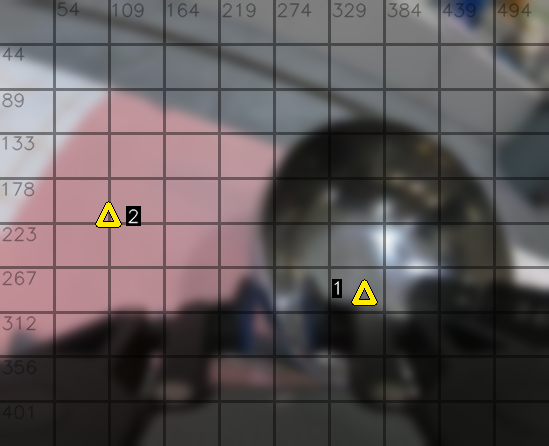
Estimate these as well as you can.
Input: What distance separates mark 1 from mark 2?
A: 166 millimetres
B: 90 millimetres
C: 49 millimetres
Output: A
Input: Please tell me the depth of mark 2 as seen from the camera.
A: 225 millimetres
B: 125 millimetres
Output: A
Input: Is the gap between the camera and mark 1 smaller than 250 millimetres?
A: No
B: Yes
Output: B
